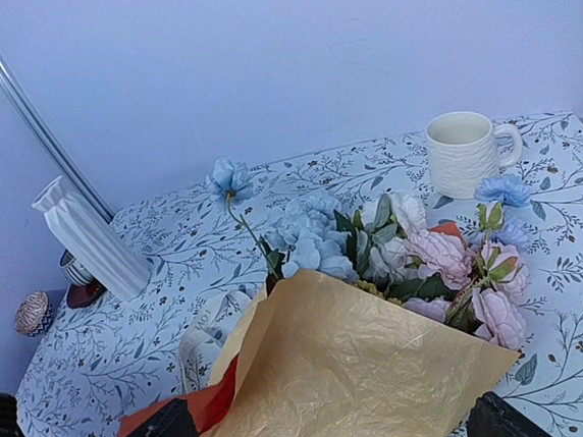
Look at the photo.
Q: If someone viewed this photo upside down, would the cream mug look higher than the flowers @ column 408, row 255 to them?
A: no
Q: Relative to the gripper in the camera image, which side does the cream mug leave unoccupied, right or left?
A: left
